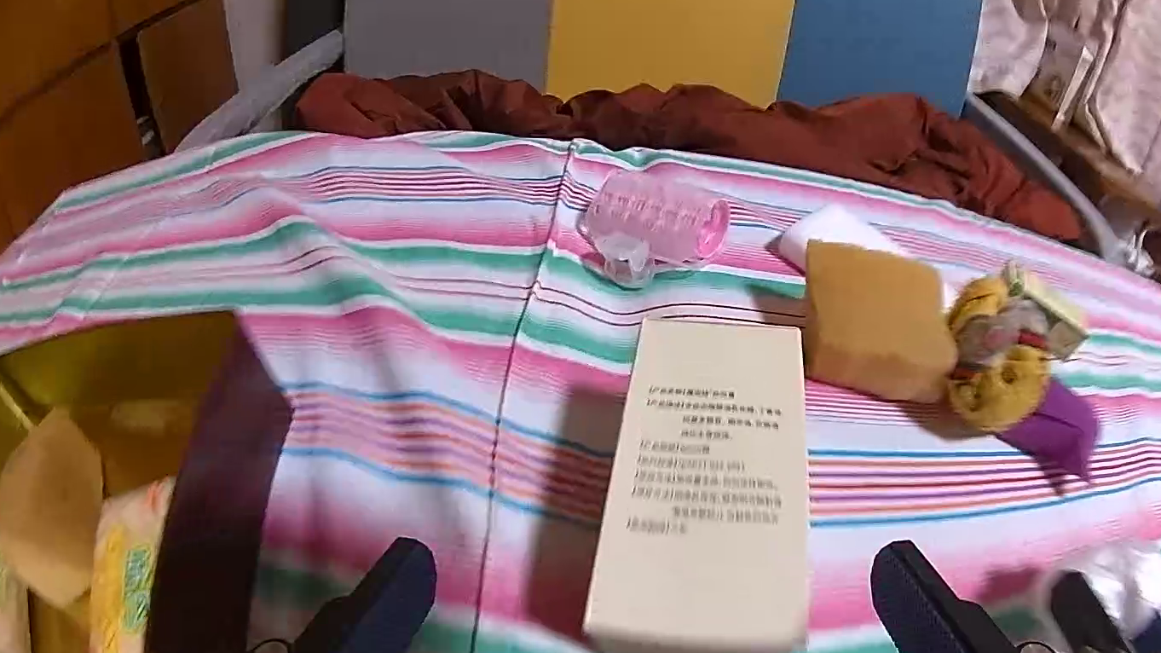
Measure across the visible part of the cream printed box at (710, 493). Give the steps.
Physical size ≈ 4.9 cm
Edges: (609, 485), (809, 501)
Apparent size = √((809 − 609)² + (501 − 485)²) = 201 px
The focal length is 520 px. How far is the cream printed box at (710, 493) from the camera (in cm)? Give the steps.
Distance from the camera = focal length × physical size ÷ apparent size = 520 × 4.9 ÷ 201 = 12.7 cm
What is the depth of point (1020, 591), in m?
0.167
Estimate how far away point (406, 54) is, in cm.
67.2
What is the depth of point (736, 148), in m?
0.354
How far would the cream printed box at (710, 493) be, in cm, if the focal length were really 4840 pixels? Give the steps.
Distance from the camera = focal length × physical size ÷ apparent size = 4840 × 4.9 ÷ 201 = 118.0 cm
